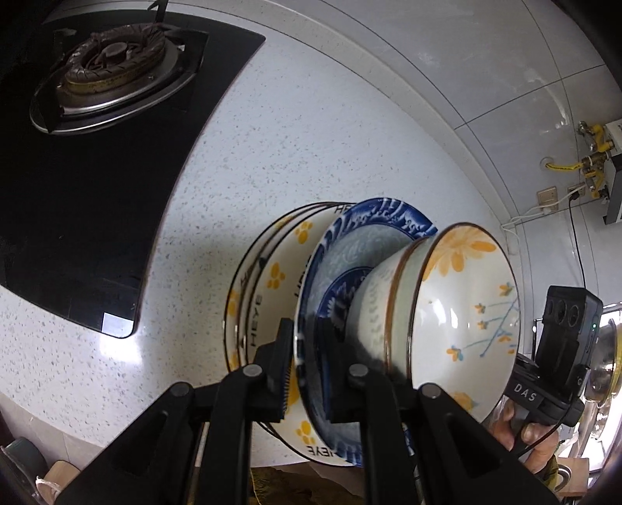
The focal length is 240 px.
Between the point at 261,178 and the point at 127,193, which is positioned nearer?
the point at 127,193

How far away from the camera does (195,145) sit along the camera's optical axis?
0.528 feet

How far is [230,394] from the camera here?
64mm

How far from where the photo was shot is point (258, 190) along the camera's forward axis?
183mm

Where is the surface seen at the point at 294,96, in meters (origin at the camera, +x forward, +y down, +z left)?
(0.230, -0.191, 0.017)

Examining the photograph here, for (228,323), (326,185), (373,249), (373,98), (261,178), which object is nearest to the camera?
(228,323)

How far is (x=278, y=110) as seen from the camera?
214 millimetres

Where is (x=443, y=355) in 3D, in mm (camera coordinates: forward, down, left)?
(148, 70, -101)

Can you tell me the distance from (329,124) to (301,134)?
53 millimetres

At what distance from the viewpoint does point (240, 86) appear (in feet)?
0.64

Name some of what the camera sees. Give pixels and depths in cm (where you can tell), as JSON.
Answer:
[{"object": "burner", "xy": [113, 62]}, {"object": "socket", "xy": [548, 194]}, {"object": "tiled wall", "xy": [486, 78]}, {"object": "speckled counter", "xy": [272, 136], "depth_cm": 20.2}, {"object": "blue patterned plate", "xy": [373, 225], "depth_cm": 15.1}]

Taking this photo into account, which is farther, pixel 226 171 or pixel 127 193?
pixel 226 171

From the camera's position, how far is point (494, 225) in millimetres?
566

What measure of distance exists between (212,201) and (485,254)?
0.20 metres

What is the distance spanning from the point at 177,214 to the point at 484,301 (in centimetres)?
22.4

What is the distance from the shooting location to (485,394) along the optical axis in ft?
0.36

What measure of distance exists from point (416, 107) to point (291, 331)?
47.5 cm

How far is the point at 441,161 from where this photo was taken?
1.323 feet
